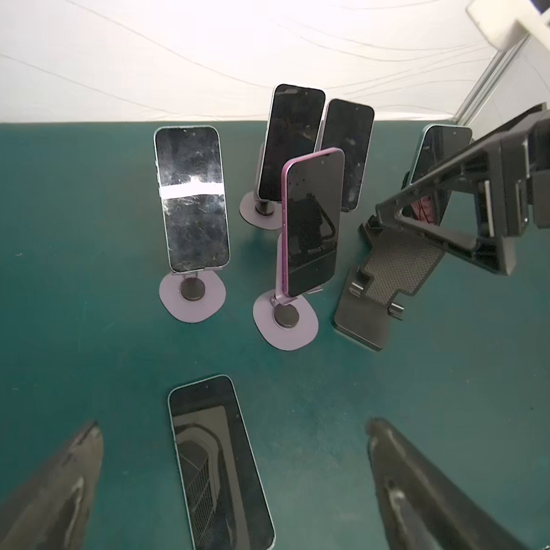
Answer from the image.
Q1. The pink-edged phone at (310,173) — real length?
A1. 14.4 centimetres

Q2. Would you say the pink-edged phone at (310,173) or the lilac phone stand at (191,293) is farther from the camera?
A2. The lilac phone stand

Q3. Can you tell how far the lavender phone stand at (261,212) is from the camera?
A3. 50.9 centimetres

